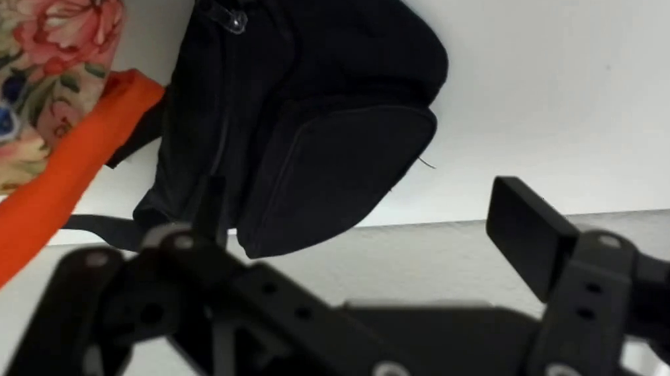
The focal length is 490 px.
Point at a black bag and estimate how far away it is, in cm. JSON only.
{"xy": [307, 80], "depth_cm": 29.5}
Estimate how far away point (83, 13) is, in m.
0.169
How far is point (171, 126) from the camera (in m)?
0.327
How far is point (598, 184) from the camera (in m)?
0.365
